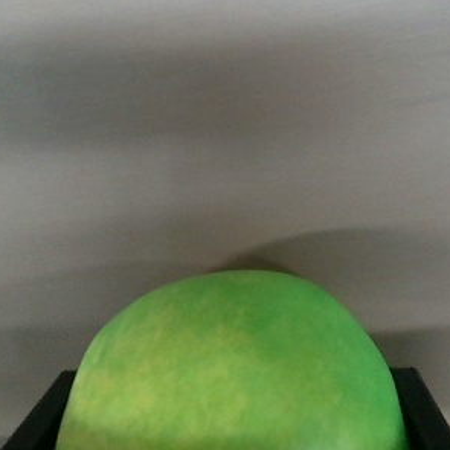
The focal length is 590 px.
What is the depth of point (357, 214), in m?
0.155
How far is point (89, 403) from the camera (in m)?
0.119
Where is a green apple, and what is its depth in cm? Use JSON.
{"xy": [234, 406], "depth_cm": 11.1}
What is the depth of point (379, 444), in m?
0.113
